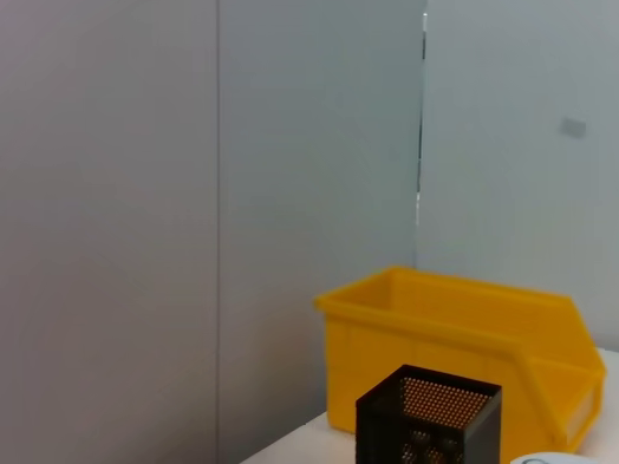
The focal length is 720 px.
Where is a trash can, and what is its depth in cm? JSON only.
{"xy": [474, 351], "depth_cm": 53.7}
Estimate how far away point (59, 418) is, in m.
0.478
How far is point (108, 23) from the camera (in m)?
0.481
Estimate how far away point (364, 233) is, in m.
0.814
